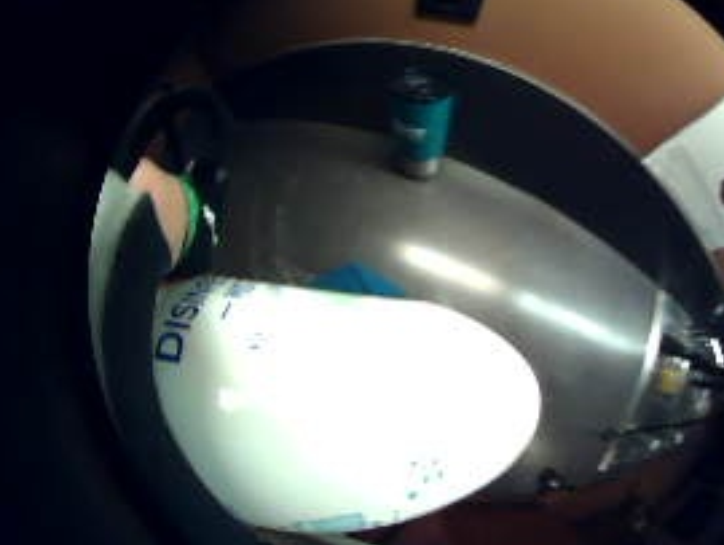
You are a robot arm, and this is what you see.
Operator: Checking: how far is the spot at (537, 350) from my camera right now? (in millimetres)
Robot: Somewhere near 257mm.
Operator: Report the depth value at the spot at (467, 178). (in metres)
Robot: The camera is 0.34m from the spot at (467, 178).
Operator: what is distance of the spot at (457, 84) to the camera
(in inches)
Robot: Looks like 9in.
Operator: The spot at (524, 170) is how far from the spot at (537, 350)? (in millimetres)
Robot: About 313mm apart.
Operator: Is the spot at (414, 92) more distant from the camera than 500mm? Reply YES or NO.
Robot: NO.
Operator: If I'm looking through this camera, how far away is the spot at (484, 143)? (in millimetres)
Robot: 286mm from the camera.
